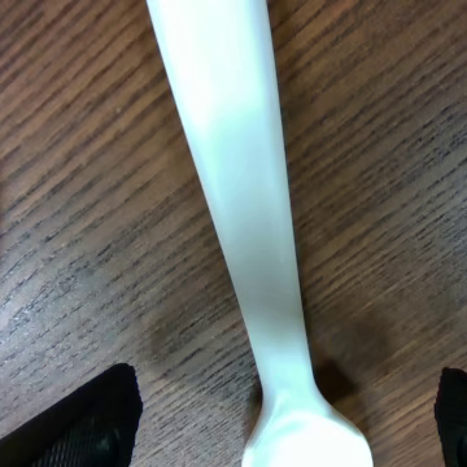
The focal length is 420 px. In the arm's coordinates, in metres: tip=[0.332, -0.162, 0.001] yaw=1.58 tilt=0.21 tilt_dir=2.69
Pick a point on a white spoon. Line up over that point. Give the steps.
White spoon: at (210, 31)
Going straight down, the gripper lands at: (283, 369)
Error right in the picture ~ -0.014 m
Error up in the picture ~ 0.075 m
Picture right, in the arm's axes = (cos(yaw), sin(yaw)) = (cos(1.58), sin(1.58)) = (-0.009, 1.000)
Picture up, in the arm's axes = (-sin(yaw), cos(yaw)) = (-1.000, -0.009)
Move = error right * picture right + error up * picture up = -0.014 * (-0.009, 1.000) + 0.075 * (-1.000, -0.009) = (-0.075, -0.015) m
Goal = tip + move = (0.332, -0.162) + (-0.075, -0.015) = (0.257, -0.177) m
Length of the move = sqrt((-0.075)**2 + (-0.015)**2) = 0.076 m
Lined up already (within 0.02 m)? 0.076 >= 0.02, so no
